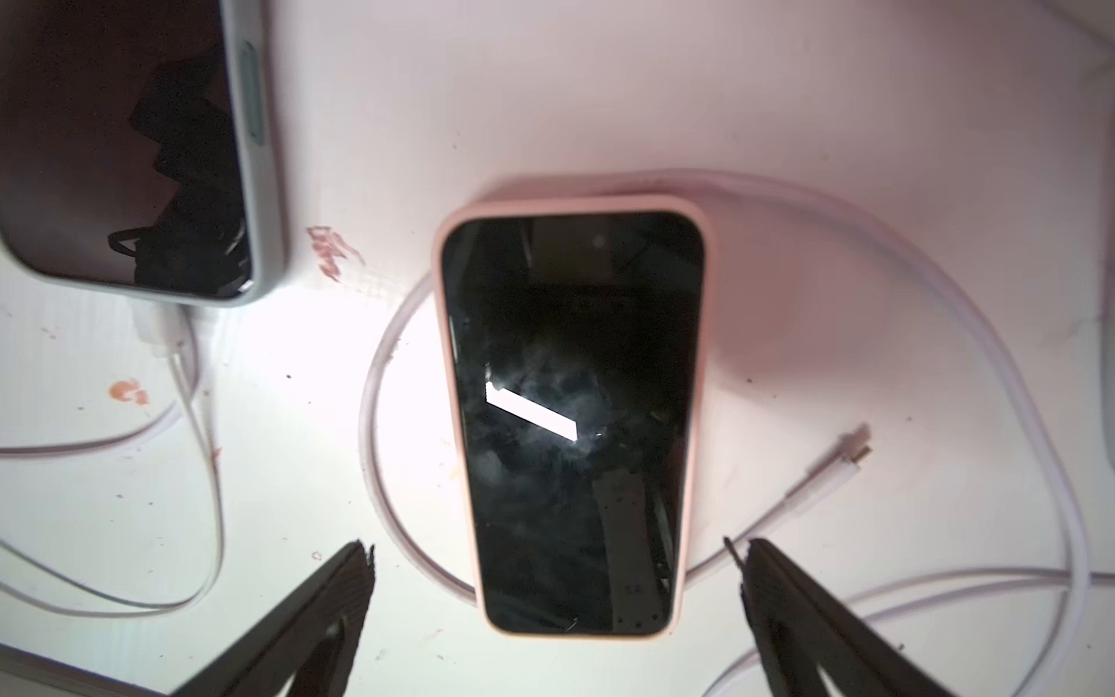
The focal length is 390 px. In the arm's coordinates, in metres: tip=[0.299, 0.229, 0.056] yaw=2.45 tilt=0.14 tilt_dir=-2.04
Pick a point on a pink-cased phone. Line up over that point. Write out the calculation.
Pink-cased phone: pixel (573, 422)
Where the gripper would land: (556, 472)
Gap right in the picture ~ 0.005 m
Gap up in the picture ~ 0.017 m
Picture right, in the arm's axes = (cos(yaw), sin(yaw)) = (cos(2.45), sin(2.45)) = (-0.770, 0.638)
Picture up, in the arm's axes = (-sin(yaw), cos(yaw)) = (-0.638, -0.770)
Move = gap right * picture right + gap up * picture up = 0.005 * (-0.770, 0.638) + 0.017 * (-0.638, -0.770) = (-0.015, -0.010) m
Goal = tip + move = (0.299, 0.229) + (-0.015, -0.010) = (0.284, 0.219) m
Length of the move = sqrt((-0.015)**2 + (-0.010)**2) = 0.018 m
Lined up before moving (within 0.02 m)? 0.018 < 0.02, so yes
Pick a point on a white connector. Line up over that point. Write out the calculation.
White connector: pixel (158, 329)
Where the gripper would land: (556, 472)
Gap right in the picture ~ -0.119 m
Gap up in the picture ~ 0.044 m
Picture right, in the arm's axes = (cos(yaw), sin(yaw)) = (cos(2.45), sin(2.45)) = (-0.770, 0.638)
Picture up, in the arm's axes = (-sin(yaw), cos(yaw)) = (-0.638, -0.770)
Move = gap right * picture right + gap up * picture up = -0.119 * (-0.770, 0.638) + 0.044 * (-0.638, -0.770) = (0.064, -0.110) m
Goal = tip + move = (0.299, 0.229) + (0.064, -0.110) = (0.363, 0.119) m
Length of the move = sqrt(0.064**2 + (-0.110)**2) = 0.127 m
Lined up before moving (within 0.02 m)? 0.127 >= 0.02, so no
